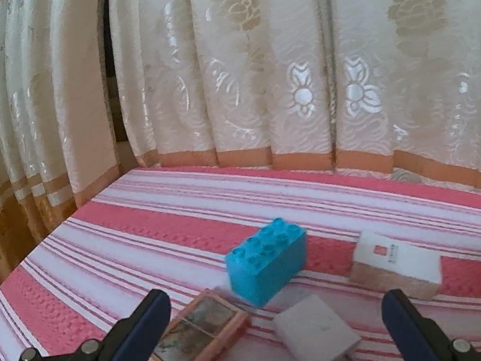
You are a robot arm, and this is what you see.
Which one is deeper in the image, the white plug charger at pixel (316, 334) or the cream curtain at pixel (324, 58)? the cream curtain
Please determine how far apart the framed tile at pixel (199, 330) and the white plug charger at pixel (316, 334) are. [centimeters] 7.6 cm
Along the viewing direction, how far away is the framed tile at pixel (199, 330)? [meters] 0.152 m
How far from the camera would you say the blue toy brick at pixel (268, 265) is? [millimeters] 177 mm
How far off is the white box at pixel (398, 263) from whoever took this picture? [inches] 7.1 in
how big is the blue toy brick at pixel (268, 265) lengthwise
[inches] 2.9 in
